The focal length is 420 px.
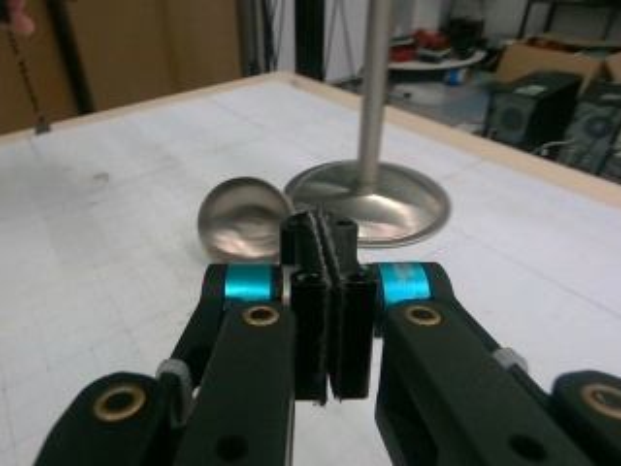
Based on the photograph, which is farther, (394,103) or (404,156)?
(394,103)

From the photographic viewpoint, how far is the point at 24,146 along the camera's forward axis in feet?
1.621

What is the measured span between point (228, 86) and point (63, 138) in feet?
1.003

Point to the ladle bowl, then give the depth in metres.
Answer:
[243,216], 0.293 metres

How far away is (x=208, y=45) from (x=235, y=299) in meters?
2.073

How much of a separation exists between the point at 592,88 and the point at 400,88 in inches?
56.54

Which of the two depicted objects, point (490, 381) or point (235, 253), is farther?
point (235, 253)

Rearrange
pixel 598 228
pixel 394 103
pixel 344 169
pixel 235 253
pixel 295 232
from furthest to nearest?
pixel 394 103 > pixel 344 169 > pixel 598 228 > pixel 235 253 > pixel 295 232

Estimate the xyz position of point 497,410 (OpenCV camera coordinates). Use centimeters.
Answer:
(2.1, 2.0, 5.1)

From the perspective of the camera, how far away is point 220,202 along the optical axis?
292mm

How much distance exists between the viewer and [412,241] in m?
0.331

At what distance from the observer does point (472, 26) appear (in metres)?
3.246

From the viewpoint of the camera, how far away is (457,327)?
0.218ft

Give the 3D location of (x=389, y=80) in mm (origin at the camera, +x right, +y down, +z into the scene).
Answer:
(571, -1122, 3166)

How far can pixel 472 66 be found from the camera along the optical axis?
328.9 cm

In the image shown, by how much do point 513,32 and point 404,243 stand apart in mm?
3629

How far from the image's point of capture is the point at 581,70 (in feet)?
7.712

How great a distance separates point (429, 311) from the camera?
0.228ft
